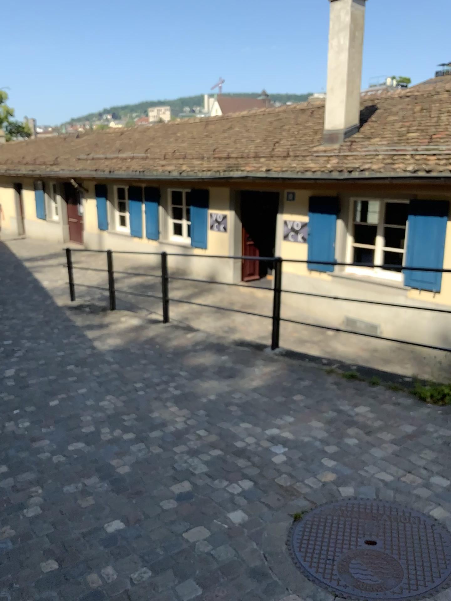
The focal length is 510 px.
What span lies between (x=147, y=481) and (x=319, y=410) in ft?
4.73

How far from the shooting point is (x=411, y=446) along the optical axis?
3.12 meters

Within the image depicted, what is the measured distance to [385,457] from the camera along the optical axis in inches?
118

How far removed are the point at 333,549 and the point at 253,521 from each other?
0.41m

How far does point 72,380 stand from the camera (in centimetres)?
475

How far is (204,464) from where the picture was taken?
10.0 ft

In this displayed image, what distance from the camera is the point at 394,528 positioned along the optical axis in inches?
92.0

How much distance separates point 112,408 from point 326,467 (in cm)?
184

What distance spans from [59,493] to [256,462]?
1135mm

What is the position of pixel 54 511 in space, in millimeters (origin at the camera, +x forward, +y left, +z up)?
(2645, 898, -1110)

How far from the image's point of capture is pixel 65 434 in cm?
358

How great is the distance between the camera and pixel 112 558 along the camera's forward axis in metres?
2.25

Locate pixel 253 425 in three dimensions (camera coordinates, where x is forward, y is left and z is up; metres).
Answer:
(3.59, -0.19, -0.89)

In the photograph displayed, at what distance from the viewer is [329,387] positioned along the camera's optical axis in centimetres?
423

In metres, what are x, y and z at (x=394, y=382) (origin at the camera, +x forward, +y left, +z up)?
(4.17, -1.38, -0.69)

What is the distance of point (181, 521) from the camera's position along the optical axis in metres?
2.49
